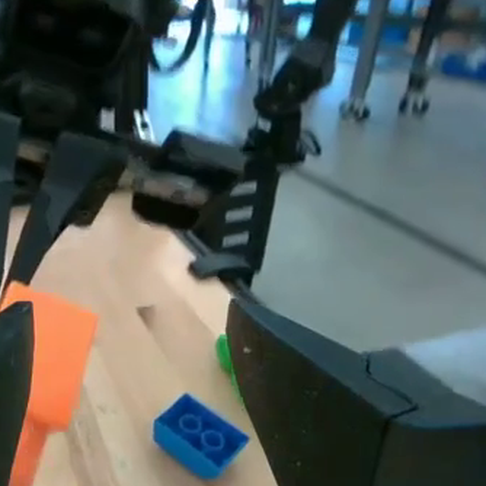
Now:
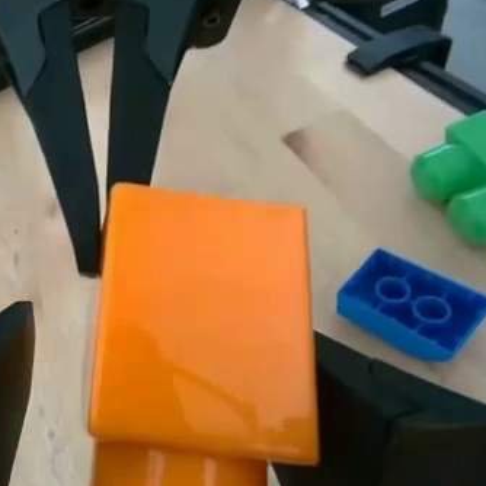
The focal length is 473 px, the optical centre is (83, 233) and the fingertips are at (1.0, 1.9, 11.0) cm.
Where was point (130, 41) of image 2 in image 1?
[38, 208]
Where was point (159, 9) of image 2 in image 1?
[55, 199]
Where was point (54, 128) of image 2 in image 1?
out of view
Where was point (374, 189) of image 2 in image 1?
[193, 357]
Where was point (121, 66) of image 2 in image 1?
[31, 218]
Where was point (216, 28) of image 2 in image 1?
[87, 219]
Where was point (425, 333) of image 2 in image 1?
[207, 455]
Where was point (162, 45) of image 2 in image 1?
[53, 216]
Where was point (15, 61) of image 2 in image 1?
out of view
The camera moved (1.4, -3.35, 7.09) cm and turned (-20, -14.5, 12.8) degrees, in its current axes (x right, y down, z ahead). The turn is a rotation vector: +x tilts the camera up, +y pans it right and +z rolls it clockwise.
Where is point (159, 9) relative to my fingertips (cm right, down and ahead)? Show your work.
In image 1: (55, 199)
Lens distortion: small
Without the rotation = (55, 199) rotated by (20, 14.5, -12.8) degrees = (151, 14)
Disparity in x = 151 - 159 = -8 px, too small to triangulate
Estimated depth: about 9.2 cm
Right of the camera = (x - centre x) * depth / focal length = (159 - 83) * 9.2 / 473 = 1.5 cm
Down from the camera = (y - centre y) * depth / focal length = (9 - 233) * 9.2 / 473 = -4.4 cm
From the fingertips = (right, down, depth) - fingertips = (1.5, -4.4, 9.2) - (1.0, 1.9, 11.0) = (0.5, -6.3, -1.8) cm
Between the fingers? no
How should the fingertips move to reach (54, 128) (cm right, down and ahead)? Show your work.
In image 1: out of view, so can't triangulate
Estimated depth: about 9.5 cm
Right of the camera = (x - centre x) * depth / focal length = (54 - 83) * 9.5 / 473 = -0.6 cm
Down from the camera = (y - centre y) * depth / focal length = (128 - 233) * 9.5 / 473 = -2.1 cm
From the fingertips = (right, down, depth) - fingertips = (-0.6, -2.1, 9.5) - (1.0, 1.9, 11.0) = (-1.6, -4.0, -1.5) cm
Between the fingers? no
